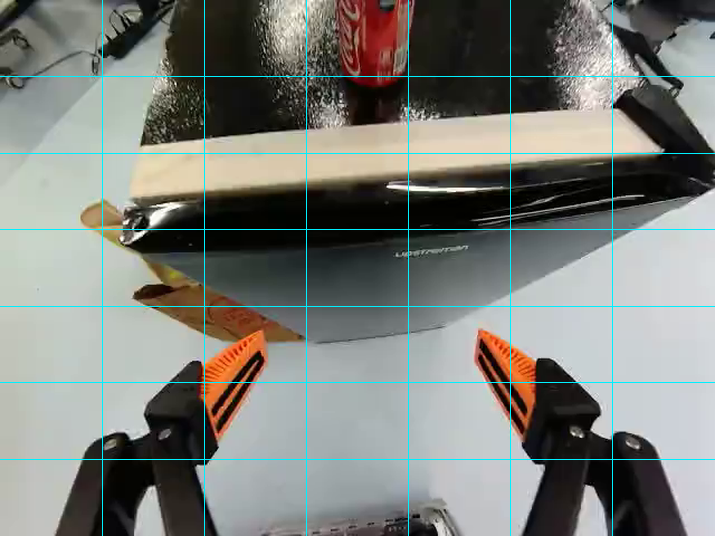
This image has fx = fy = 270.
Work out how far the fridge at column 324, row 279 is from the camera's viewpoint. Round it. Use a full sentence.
The distance between the lens and the fridge at column 324, row 279 is 30 centimeters.
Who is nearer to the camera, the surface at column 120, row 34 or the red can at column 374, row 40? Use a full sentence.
The surface at column 120, row 34 and the red can at column 374, row 40 differ in depth, and the closer of them is the red can at column 374, row 40.
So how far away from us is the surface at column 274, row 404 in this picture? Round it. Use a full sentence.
Along the camera's viewing axis, the surface at column 274, row 404 is 89 centimeters out.
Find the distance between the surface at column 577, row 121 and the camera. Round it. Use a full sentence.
The depth at the surface at column 577, row 121 is 22 centimeters.
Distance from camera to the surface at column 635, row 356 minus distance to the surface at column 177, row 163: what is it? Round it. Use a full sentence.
In this image, the surface at column 635, row 356 is behind the surface at column 177, row 163 by roughly 75 centimeters.
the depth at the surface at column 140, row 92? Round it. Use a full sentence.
The distance between the camera and the surface at column 140, row 92 comes out to 132 centimeters.
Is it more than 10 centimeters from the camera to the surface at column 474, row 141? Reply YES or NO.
YES
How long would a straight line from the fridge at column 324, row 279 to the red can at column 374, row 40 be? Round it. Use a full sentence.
Measured in 3D, the distance from the fridge at column 324, row 279 to the red can at column 374, row 40 is 21 centimeters.
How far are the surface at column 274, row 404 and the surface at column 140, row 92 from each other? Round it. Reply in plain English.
Straight-line distance, the surface at column 274, row 404 to the surface at column 140, row 92: 168 centimeters.
